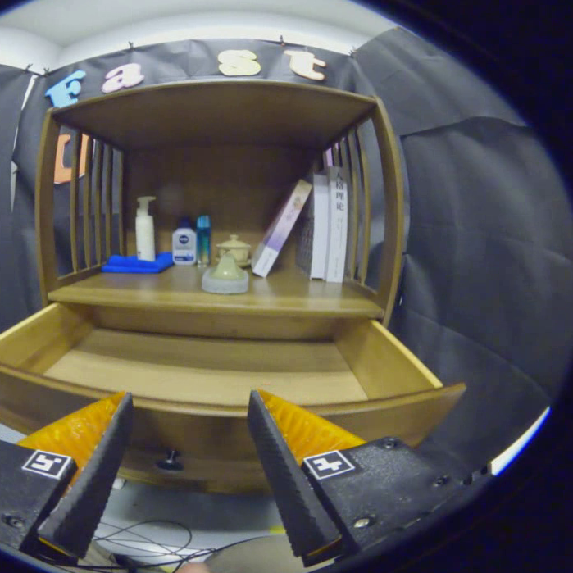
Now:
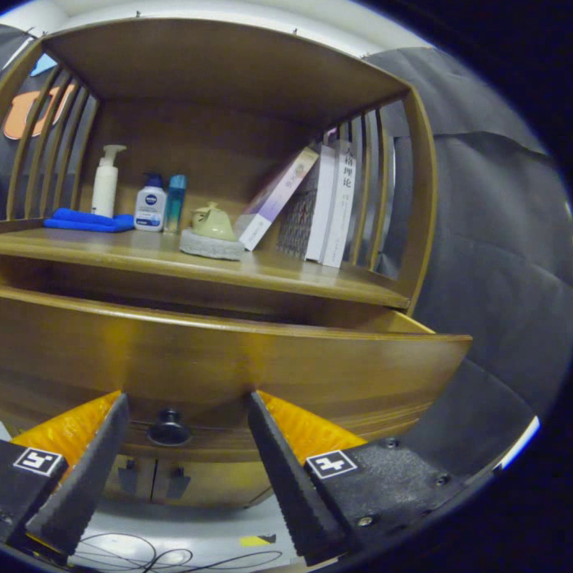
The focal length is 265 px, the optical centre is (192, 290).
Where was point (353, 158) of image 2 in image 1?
[343, 181]
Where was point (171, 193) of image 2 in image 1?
[199, 232]
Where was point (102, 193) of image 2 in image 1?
[143, 239]
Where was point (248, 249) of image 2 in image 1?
[263, 277]
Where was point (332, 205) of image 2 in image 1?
[329, 228]
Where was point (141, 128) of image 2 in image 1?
[164, 173]
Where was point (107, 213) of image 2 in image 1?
[150, 256]
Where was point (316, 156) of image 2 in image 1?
[309, 187]
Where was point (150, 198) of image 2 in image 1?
[183, 238]
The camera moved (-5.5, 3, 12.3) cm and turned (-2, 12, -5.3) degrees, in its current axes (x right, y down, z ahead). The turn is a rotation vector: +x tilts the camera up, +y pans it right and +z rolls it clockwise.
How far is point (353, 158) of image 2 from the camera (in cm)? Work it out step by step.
In image 1: (343, 181)
Lens distortion: too large to triangulate
Depth ≈ 33.9 cm
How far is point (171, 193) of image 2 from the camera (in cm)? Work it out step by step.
In image 1: (199, 232)
Lens distortion: too large to triangulate
Depth ≈ 50.0 cm
